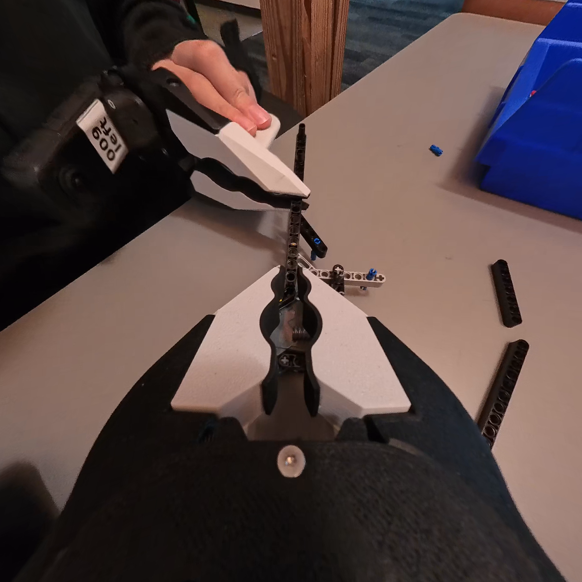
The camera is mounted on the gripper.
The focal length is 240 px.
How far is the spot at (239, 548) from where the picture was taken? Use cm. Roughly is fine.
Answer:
4 centimetres
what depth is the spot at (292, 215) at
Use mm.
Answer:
161 millimetres
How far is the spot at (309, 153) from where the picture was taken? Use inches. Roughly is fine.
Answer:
11 inches
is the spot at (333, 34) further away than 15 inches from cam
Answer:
yep
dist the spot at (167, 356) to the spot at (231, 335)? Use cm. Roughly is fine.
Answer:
2 centimetres
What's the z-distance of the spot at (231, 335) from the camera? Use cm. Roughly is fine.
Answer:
8 centimetres
